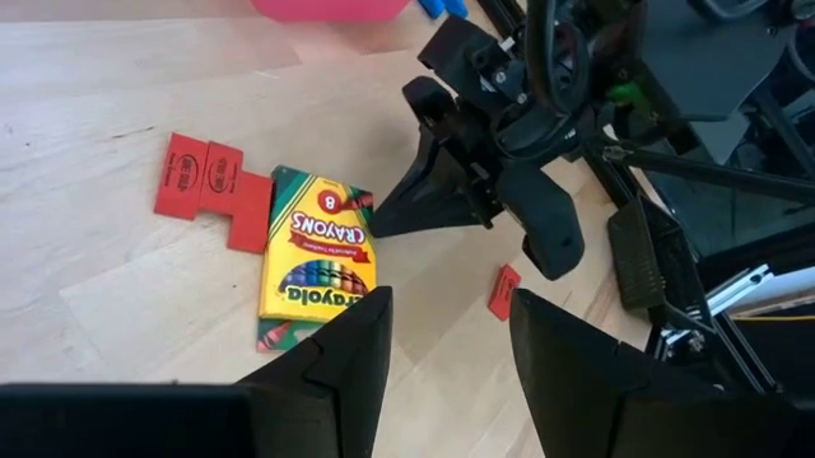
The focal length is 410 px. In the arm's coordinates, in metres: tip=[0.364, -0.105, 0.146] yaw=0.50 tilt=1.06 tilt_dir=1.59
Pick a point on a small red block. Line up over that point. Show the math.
Small red block: at (507, 277)
Where the gripper would land: (246, 386)
Error right in the picture ≈ 0.200 m
Error up in the picture ≈ 0.111 m
Picture right, in the arm's axes = (cos(yaw), sin(yaw)) = (cos(0.50), sin(0.50)) = (0.878, 0.479)
Picture up, in the arm's axes = (-sin(yaw), cos(yaw)) = (-0.479, 0.878)
Move = error right * picture right + error up * picture up = 0.200 * (0.878, 0.479) + 0.111 * (-0.479, 0.878) = (0.122, 0.193) m
Goal = tip + move = (0.364, -0.105) + (0.122, 0.193) = (0.486, 0.088) m
Length of the move = sqrt(0.122^2 + 0.193^2) = 0.228 m
Lined up before the move (within 0.02 m)? 0.228 >= 0.02, so no
